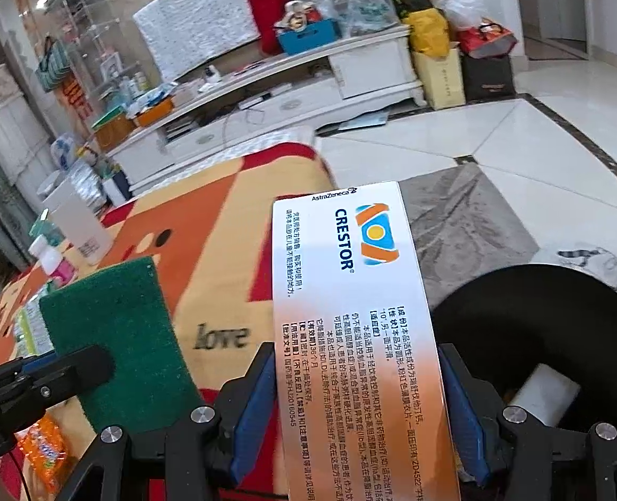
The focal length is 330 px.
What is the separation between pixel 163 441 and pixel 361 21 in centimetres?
175.9

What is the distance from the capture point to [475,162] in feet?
3.616

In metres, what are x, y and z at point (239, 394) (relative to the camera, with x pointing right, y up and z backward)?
(-0.021, -0.041, -0.086)

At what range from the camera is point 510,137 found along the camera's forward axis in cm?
115.1

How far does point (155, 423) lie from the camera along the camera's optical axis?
137mm

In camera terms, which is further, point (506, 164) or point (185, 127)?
point (185, 127)

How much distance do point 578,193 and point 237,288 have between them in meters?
1.116

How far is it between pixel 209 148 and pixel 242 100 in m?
0.341

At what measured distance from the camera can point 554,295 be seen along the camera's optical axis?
0.207m

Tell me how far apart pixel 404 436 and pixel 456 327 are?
0.171 m

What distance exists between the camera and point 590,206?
2.466 ft

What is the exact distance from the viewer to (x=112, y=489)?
4.7cm

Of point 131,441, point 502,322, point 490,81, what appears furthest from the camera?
point 490,81

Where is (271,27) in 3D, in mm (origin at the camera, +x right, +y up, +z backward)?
(-256, 1287, -1566)

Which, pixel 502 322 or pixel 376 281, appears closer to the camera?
pixel 376 281

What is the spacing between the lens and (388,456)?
0.270 ft

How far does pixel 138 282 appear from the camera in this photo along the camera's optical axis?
14.0 cm

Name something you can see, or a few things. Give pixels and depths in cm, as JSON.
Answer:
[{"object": "black bin", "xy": [578, 316], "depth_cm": 19.8}, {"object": "medicine box", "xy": [363, 358], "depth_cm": 9.9}]
